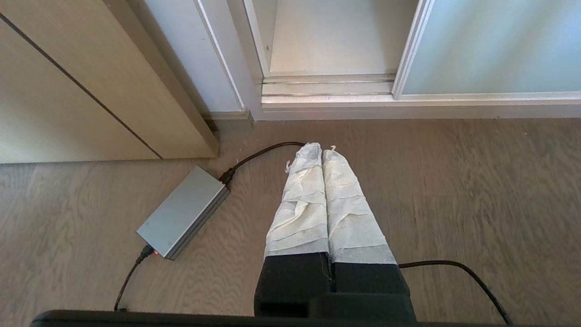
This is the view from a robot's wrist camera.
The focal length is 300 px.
Measured end to end, the grey power adapter located at (172, 225) is approximately 20.4 cm.
The grey power adapter located at (172, 225) is approximately 10.7 cm in width.
The z-distance from the camera to the grey power adapter located at (172, 225) is 67.7 cm.
